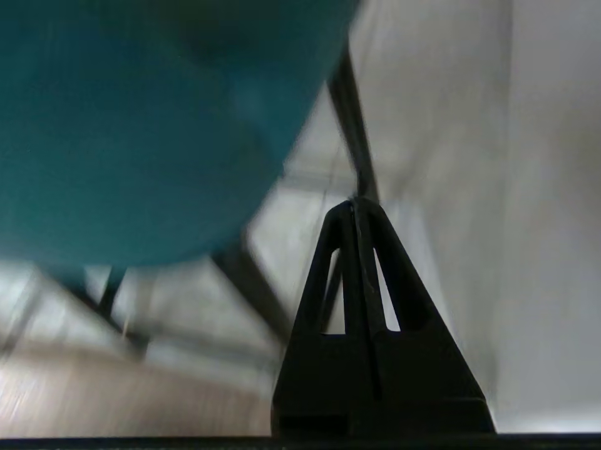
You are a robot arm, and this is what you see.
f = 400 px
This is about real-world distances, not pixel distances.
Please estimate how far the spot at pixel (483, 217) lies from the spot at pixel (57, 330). About 36.0 inches.
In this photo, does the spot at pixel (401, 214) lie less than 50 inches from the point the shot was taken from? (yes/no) Yes.
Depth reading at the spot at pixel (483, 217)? About 32.2 inches.
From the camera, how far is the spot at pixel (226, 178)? About 7.7 inches.
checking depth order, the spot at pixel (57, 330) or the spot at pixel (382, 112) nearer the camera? The spot at pixel (57, 330).
